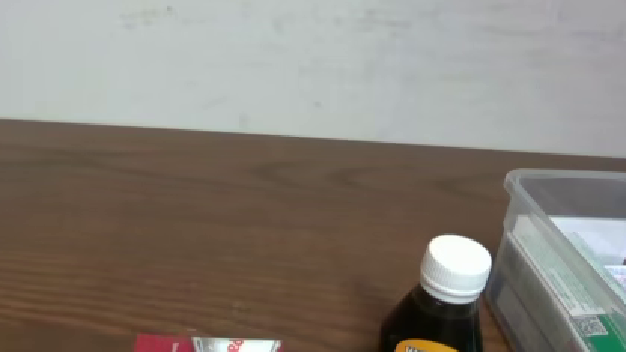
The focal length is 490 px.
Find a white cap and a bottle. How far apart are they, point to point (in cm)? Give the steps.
White cap: pixel (456, 262), depth ≈ 22.9 cm
Bottle: pixel (429, 340), depth ≈ 24.6 cm
Offset in the image plane ≈ 4.2 cm
Depth offset = 24.6 − 22.9 = 1.7 cm
Distance = √(offset in the image plane² + depth offset²) = √(4.2² + 1.7²) = 4.5 cm
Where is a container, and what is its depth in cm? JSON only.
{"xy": [610, 289], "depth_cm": 24.8}
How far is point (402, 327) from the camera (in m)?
0.255
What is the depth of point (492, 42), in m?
0.544
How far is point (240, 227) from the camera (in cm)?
44.5
